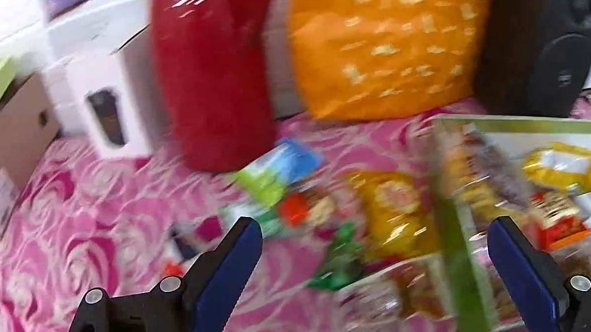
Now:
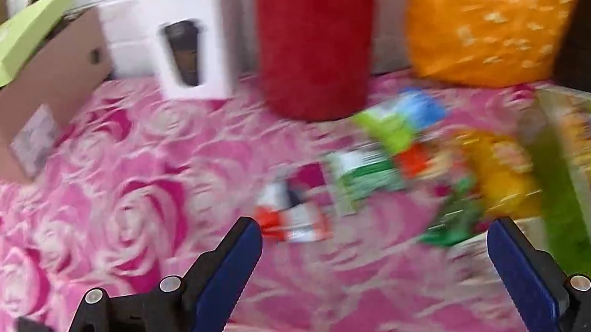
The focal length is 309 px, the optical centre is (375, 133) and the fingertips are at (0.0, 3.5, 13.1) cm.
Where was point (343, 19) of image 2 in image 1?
[228, 72]
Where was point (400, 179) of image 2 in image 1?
[285, 228]
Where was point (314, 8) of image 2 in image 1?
[201, 65]
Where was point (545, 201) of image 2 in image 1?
[443, 237]
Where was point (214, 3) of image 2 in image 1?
[124, 71]
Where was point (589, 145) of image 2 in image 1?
[475, 180]
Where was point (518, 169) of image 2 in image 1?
[401, 210]
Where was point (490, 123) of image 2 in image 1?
[393, 157]
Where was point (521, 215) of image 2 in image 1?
[414, 254]
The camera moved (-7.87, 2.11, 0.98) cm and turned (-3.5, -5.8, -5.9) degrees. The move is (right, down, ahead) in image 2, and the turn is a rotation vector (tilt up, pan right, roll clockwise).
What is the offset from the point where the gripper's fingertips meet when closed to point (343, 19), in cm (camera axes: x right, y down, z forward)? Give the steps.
Match in image 1: (228, 72)
Lens distortion: too large to triangulate
Depth by eye ≈ 27.6 cm
Right of the camera ≈ -3.0 cm
Down from the camera ≈ -10.8 cm
Offset = (right, down, depth) − fingertips = (-3.0, -10.8, 27.6) − (0.0, 3.5, 13.1) = (-3.0, -14.3, 14.5) cm
Is that point where the fingertips would close? no
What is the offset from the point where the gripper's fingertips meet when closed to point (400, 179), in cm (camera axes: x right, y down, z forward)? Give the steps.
Match in image 1: (285, 228)
Lens distortion: small
With the camera's turn undone = (285, 228) rotated by (3.5, 5.8, 5.9) degrees = (311, 198)
Disparity in x = 311 − 400 = -89 px
Pixels from centre = 311 − 375 = -64 px
Depth = (focal length × move right − pixels from centre × move ahead) / disparity = (309 × (-7.87) − (-64) × 0.98) / (-89) = (-2431.83 − (-62.72)) / (-89) = -2369.11 / (-89) = 26.6 cm
Right of the camera = (x − centre x) × depth / focal length = (400 − 375) × 26.6 / 309 = 2.2 cm
Down from the camera = (y − centre y) × depth / focal length = (179 − 133) × 26.6 / 309 = 4.0 cm
Offset = (right, down, depth) − fingertips = (2.2, 4.0, 26.6) − (0.0, 3.5, 13.1) = (2.2, 0.5, 13.5) cm
Is that point where the fingertips would close? no
